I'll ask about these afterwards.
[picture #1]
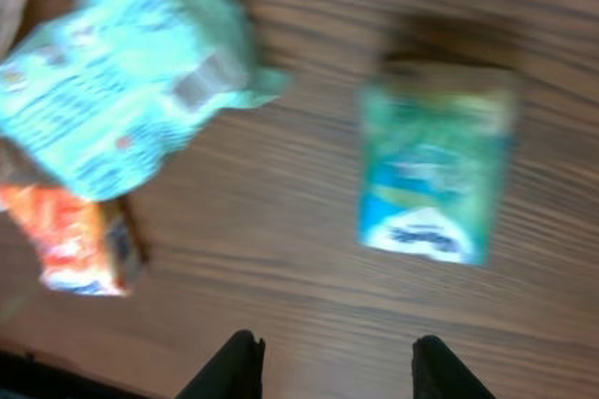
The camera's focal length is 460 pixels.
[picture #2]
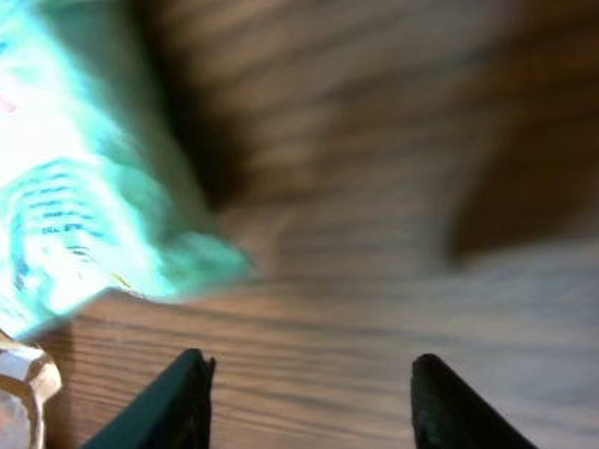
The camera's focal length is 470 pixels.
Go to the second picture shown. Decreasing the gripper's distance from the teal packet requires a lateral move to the left.
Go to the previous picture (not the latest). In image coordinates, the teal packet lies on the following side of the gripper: right.
